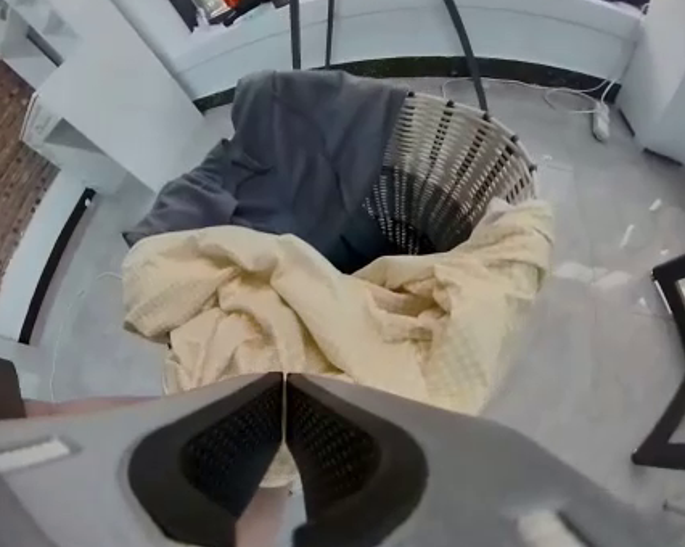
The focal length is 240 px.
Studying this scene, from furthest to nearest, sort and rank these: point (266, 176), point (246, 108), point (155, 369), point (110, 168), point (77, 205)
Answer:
point (77, 205), point (110, 168), point (155, 369), point (266, 176), point (246, 108)

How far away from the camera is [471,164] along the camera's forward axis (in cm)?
28.0

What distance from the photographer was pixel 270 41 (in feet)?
2.484

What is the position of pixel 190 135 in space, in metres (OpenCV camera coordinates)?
(-0.849, -0.799, 1.092)

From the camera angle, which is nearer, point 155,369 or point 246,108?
point 246,108

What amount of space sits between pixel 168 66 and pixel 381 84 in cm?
146.0

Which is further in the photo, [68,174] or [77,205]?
[77,205]

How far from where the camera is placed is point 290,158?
32.3 cm

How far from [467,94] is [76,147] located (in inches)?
76.93

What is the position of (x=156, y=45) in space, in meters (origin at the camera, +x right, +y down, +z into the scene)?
(-0.898, -1.192, 0.706)

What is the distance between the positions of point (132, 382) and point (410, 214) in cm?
109.3

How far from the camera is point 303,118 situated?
279mm

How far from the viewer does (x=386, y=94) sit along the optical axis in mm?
252

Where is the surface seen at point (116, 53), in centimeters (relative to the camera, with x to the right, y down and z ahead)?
(-97.6, -101.5, 54.0)

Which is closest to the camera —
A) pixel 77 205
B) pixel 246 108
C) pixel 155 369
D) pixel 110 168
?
pixel 246 108

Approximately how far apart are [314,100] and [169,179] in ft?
3.956

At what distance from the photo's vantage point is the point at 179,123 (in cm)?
100.4

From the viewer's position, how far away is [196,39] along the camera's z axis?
0.720 metres

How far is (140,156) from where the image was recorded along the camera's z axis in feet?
2.848

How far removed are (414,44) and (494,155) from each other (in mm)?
897

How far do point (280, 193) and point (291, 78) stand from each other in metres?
0.171

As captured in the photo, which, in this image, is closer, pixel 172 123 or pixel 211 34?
pixel 211 34

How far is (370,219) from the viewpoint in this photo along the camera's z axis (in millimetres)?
456
